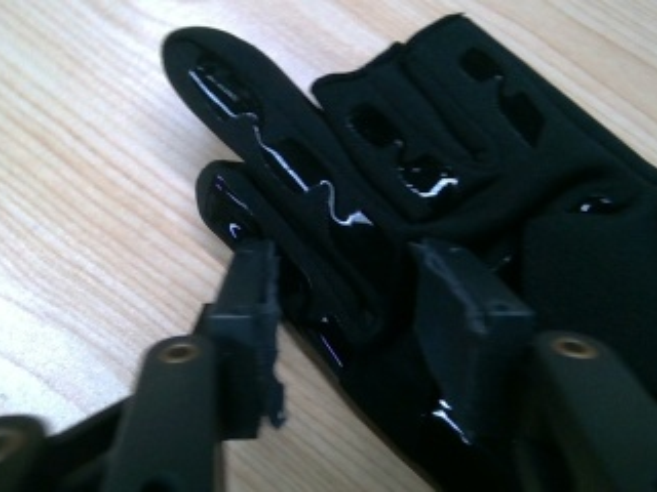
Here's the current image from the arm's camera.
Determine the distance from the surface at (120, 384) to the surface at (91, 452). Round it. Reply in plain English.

About 0.05 meters.

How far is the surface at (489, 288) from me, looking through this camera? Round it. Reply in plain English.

Its depth is about 0.07 meters.

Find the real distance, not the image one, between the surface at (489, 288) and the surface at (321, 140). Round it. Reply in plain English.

Estimated: 0.06 meters.

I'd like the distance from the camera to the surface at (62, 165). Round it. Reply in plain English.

Roughly 0.12 meters from the viewpoint.

